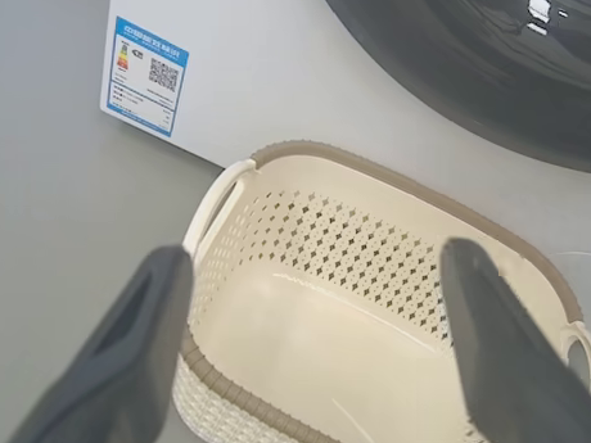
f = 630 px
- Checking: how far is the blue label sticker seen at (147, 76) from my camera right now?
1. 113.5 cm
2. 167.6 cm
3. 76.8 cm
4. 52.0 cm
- 4
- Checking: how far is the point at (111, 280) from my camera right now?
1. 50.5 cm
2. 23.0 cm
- 1
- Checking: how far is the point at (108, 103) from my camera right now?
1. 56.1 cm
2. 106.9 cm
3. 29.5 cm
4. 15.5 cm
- 1
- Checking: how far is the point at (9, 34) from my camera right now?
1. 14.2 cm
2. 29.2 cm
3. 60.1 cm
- 3
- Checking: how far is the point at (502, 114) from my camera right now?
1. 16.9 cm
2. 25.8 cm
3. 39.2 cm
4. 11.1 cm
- 3
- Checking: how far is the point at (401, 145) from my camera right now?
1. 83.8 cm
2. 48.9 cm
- 2
